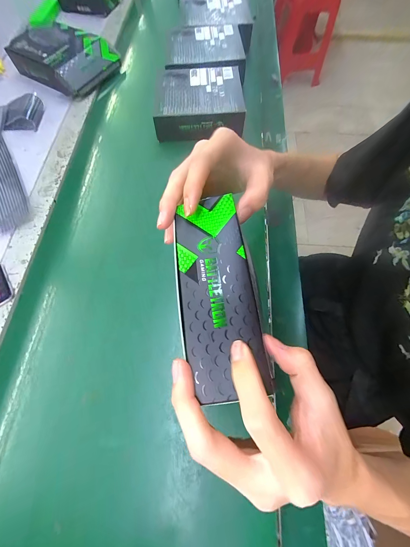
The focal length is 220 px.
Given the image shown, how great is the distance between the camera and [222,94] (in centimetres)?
46.7

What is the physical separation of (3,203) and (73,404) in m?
0.386

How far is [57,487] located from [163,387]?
6.37 inches

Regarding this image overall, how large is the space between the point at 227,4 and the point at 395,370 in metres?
0.919

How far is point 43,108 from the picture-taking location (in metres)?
0.521

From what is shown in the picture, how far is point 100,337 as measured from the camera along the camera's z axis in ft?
1.136

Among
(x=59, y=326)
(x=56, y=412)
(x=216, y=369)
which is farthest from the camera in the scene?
(x=59, y=326)

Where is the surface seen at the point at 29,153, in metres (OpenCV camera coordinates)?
(-0.383, -0.263, 0.490)

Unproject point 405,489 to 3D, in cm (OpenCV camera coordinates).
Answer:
(17.7, 19.1, 19.9)

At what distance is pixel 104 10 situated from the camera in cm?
69.2

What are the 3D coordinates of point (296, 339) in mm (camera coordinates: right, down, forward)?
(135, 97, 329)

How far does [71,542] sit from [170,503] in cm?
11.4

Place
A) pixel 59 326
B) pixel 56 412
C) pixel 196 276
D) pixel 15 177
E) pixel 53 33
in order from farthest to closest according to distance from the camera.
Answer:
pixel 53 33, pixel 15 177, pixel 59 326, pixel 56 412, pixel 196 276

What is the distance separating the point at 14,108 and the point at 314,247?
1.280 meters

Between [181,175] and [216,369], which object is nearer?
[216,369]

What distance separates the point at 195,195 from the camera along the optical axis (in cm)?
17.7

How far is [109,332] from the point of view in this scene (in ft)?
1.152

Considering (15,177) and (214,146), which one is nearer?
(214,146)

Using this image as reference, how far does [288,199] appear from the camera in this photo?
1.312 ft

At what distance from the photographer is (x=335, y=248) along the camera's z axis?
1.205 m

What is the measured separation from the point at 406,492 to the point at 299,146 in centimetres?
176.2

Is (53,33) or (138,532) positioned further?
(53,33)

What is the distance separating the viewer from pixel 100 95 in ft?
1.827
